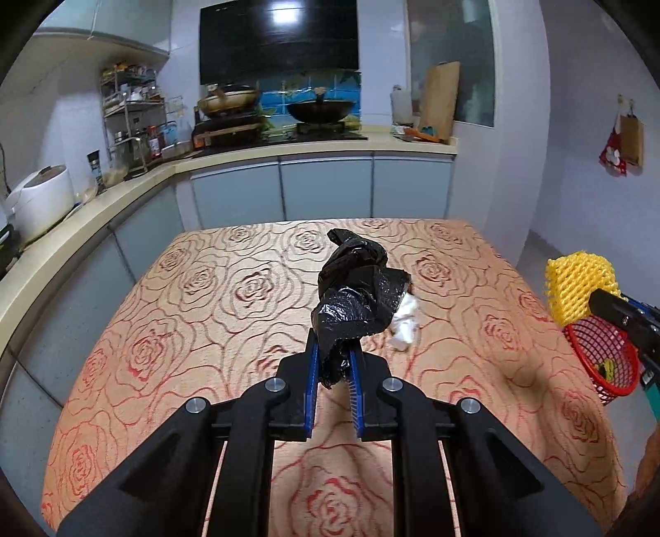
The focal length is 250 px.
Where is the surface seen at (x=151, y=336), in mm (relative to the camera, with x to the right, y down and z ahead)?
(-229, 80, 262)

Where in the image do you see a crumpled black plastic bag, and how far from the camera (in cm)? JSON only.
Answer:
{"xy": [355, 289], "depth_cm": 10.9}

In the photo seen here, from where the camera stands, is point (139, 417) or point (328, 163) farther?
point (328, 163)

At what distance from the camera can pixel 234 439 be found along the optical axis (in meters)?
0.05

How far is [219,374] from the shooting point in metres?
0.23

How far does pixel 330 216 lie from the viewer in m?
1.03

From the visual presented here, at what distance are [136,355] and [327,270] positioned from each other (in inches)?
11.01

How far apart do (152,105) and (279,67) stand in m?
0.70

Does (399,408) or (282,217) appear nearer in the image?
(399,408)

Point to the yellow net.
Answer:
(578, 285)

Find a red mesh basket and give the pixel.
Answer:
(602, 359)

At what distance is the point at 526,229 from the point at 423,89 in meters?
0.88

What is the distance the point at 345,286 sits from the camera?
11.1 centimetres

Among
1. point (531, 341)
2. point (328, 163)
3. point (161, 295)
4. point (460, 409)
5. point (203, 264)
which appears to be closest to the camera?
point (460, 409)

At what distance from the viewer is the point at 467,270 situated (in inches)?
13.96

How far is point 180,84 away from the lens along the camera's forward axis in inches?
37.47

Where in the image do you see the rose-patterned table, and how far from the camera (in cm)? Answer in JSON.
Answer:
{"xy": [206, 298], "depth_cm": 32.4}

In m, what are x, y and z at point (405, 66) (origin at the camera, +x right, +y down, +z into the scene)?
(0.456, -1.244, 1.090)

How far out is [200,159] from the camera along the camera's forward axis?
0.81m

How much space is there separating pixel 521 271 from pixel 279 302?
1858mm

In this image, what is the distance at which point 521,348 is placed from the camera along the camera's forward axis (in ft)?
0.74
